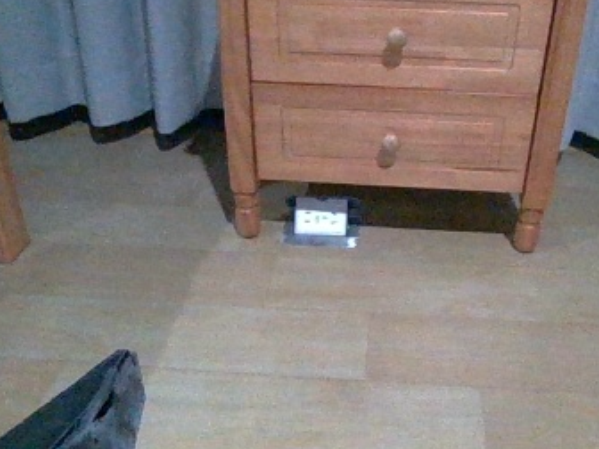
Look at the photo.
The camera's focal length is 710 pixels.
Check which of point x=68, y=211 and point x=423, y=102 is farther from the camera. point x=68, y=211
Depth reading at point x=428, y=57? I need it in millimetres. 894 mm
How far does point x=508, y=52 lie from the point of view of this shot? I need it in millimetres. 875 mm
Between point x=255, y=355 and point x=289, y=269, which is at greater depth? point x=289, y=269
What distance is there between point x=508, y=52 and point x=428, y=57? I need it in millimetres. 100 mm
